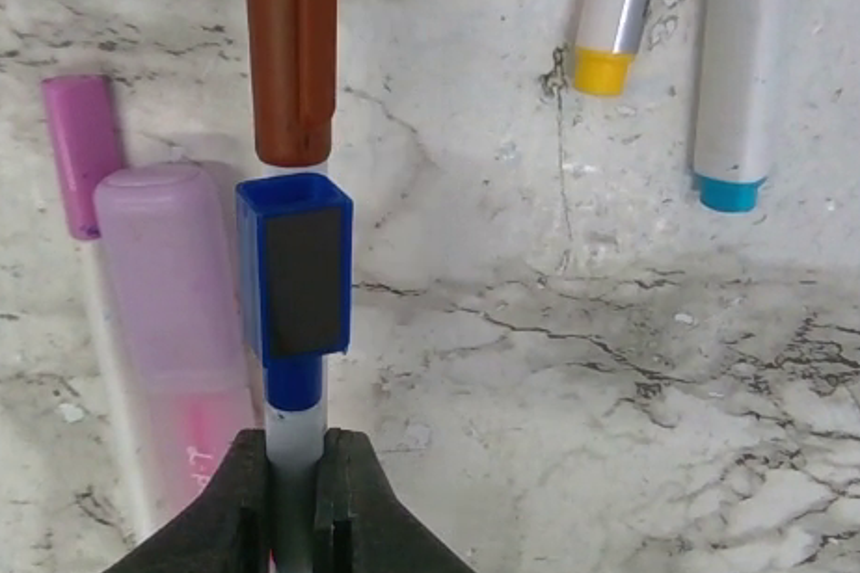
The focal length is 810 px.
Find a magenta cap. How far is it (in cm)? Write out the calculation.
Pixel: (88, 153)
Opposite edges: (56, 161), (120, 149)
Span in pixels = sqrt((120 - 56)^2 + (161 - 149)^2) = 65 px
Actual span ≈ 1.3 cm
Distance = focal length * actual span / span in pixels = 810 * 1.3 / 65 = 16.2 cm
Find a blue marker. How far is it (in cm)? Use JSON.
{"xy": [295, 209], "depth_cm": 10.4}
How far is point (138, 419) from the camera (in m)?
0.190
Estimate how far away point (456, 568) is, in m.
0.083
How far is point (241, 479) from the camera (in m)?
0.114
